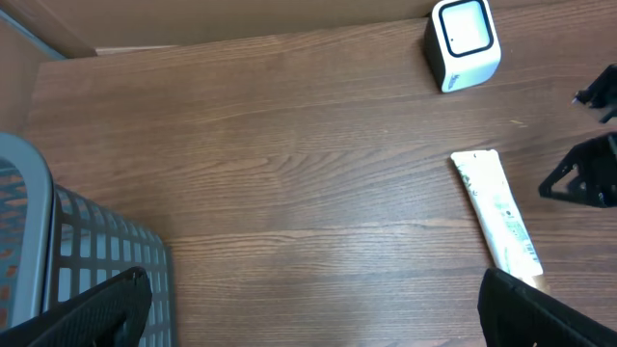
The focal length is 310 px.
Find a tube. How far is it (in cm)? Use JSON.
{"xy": [478, 164], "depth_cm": 47.3}
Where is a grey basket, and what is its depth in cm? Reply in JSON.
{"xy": [71, 244], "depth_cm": 27.0}
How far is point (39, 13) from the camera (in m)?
0.613
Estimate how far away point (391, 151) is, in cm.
51.1
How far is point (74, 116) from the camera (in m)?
0.591
